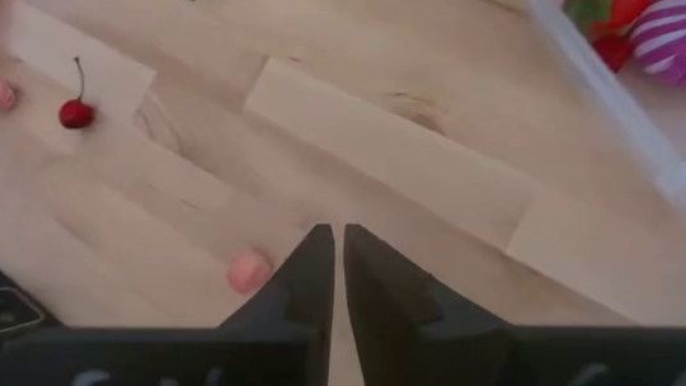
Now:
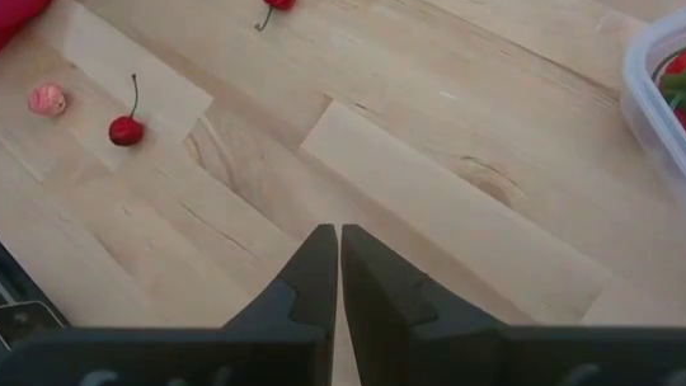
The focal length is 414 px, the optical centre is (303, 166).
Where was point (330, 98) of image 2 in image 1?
[267, 56]
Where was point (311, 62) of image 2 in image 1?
[245, 25]
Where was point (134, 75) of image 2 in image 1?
[76, 58]
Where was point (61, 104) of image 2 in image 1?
[10, 98]
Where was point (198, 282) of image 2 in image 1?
[160, 248]
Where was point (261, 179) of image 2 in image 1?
[208, 142]
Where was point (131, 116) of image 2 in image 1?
[79, 99]
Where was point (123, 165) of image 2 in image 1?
[77, 148]
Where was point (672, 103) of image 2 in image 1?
[572, 16]
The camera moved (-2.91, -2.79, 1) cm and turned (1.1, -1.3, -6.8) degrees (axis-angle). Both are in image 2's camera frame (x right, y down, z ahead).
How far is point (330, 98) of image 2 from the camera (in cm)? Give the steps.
In image 1: (267, 56)
Lens distortion: small
Corrected for the turn = (267, 56) rotated by (-1.1, 1.3, 6.8) degrees = (289, 62)
Disparity in x = 289 - 330 = -41 px
Pixels from centre = 289 - 303 = -14 px
Depth = (focal length * move right - pixels from centre * move ahead) / disparity = (414 * (-2.91) - (-14) * 1) / (-41) = (-1204.74 - (-14)) / (-41) = -1190.74 / (-41) = 29.0 cm
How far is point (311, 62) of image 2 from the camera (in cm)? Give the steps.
In image 1: (245, 25)
Lens distortion: small
Corrected for the turn = (245, 25) rotated by (-1.1, 1.3, 6.8) degrees = (271, 29)
Disparity in x = 271 - 311 = -40 px
Pixels from centre = 271 - 303 = -32 px
Depth = (focal length * move right - pixels from centre * move ahead) / disparity = (414 * (-2.91) - (-32) * 1) / (-40) = (-1204.74 - (-32)) / (-40) = -1172.74 / (-40) = 29.3 cm
